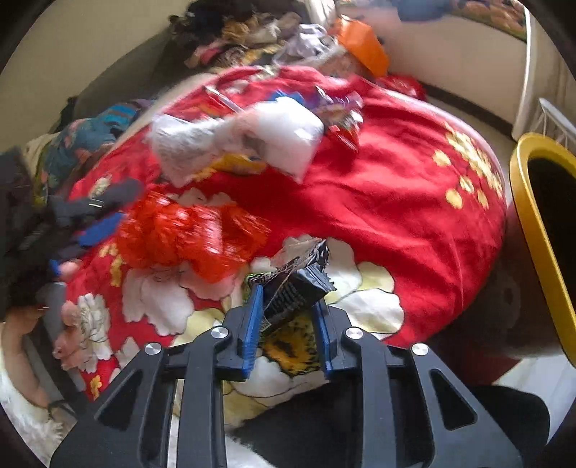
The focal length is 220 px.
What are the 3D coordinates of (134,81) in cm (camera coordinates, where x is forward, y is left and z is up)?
(123.8, 136.2, 137.7)

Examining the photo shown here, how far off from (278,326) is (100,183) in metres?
0.629

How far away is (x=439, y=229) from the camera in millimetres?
126

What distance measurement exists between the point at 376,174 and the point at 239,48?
65.70 inches

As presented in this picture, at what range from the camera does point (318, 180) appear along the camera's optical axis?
0.553 ft

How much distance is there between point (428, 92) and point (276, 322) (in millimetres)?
1651

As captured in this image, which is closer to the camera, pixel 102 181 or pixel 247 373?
pixel 247 373

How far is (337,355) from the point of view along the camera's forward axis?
2.71 inches

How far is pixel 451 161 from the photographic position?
0.147m

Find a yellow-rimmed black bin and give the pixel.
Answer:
(540, 223)

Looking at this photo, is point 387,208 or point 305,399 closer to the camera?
point 305,399

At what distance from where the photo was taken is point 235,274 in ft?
0.485

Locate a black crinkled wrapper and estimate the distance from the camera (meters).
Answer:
(295, 284), 0.095 meters

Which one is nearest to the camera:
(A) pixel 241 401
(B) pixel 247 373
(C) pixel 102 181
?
(B) pixel 247 373

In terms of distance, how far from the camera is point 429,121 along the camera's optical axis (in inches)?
6.88

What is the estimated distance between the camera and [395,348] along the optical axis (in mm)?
70

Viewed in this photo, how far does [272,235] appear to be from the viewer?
16.1cm

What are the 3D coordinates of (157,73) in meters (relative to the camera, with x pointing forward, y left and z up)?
(1.300, 1.153, 1.450)

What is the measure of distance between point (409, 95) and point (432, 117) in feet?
3.864
